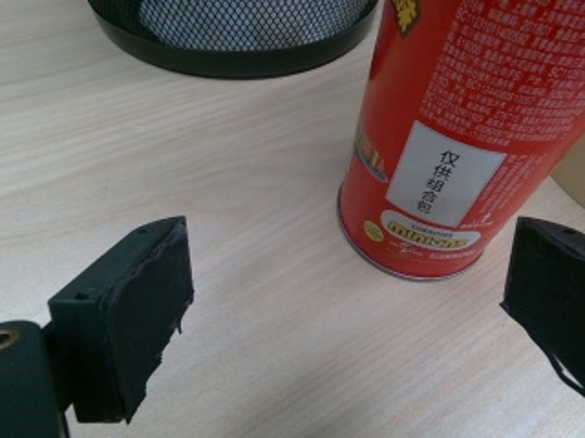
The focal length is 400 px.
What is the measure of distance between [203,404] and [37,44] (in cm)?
23.0

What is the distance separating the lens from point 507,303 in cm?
8.8

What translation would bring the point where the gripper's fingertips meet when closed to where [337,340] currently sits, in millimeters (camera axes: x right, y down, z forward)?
(0, 38, 35)

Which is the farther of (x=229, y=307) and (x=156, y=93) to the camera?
(x=156, y=93)

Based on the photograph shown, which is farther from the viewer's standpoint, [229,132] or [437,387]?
[229,132]

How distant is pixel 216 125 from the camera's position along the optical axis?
20.9cm

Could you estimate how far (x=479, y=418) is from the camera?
13.4 cm

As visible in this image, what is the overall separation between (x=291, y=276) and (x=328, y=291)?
0.016 metres

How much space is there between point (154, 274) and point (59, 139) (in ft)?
0.522

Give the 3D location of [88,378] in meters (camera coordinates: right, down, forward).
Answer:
(-0.032, 0.025, 0.064)

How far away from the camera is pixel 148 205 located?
180 millimetres

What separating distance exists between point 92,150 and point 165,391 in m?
0.121

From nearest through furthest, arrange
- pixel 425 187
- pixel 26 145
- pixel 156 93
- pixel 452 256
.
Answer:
pixel 425 187 < pixel 452 256 < pixel 26 145 < pixel 156 93

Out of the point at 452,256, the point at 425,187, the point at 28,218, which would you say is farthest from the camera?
the point at 28,218

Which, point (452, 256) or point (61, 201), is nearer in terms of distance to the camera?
point (452, 256)

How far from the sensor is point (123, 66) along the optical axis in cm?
23.2

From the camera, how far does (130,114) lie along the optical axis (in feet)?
0.692

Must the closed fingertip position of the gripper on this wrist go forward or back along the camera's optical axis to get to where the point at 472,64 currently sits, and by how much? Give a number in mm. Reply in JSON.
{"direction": "back", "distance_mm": 25}

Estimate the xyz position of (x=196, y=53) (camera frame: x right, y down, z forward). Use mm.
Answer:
(-52, -89, 217)

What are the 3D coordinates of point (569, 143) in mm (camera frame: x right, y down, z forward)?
(75, -20, 102)

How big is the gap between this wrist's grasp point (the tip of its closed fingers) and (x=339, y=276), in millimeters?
53

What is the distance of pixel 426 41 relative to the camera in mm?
92

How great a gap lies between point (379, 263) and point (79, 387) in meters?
0.120

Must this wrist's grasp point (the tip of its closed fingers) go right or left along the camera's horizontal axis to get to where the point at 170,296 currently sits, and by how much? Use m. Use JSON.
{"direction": "left", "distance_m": 0.041}

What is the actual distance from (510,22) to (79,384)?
10.3cm

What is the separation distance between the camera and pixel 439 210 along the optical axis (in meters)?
0.125

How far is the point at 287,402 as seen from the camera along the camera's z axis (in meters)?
0.136
